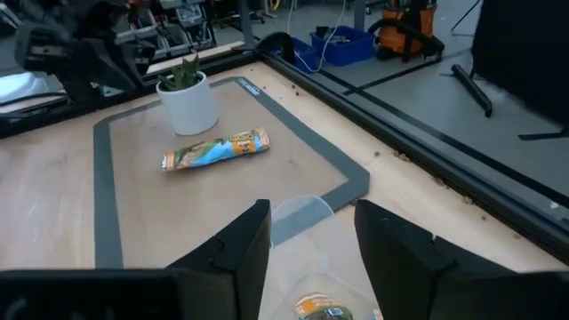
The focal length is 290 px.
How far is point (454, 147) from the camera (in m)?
1.63
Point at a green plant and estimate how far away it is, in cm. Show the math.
Position in the image: (187, 79)
Opposite edges: (160, 81), (197, 69)
Span in the image = sqrt((197 - 160)^2 + (81 - 69)^2) = 39 px
Physical span ≈ 5.6 cm
Distance = focal length * physical span / span in the image = 290 * 5.6 / 39 = 41.6 cm
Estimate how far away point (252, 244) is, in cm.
7.0
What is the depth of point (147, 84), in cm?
57.7
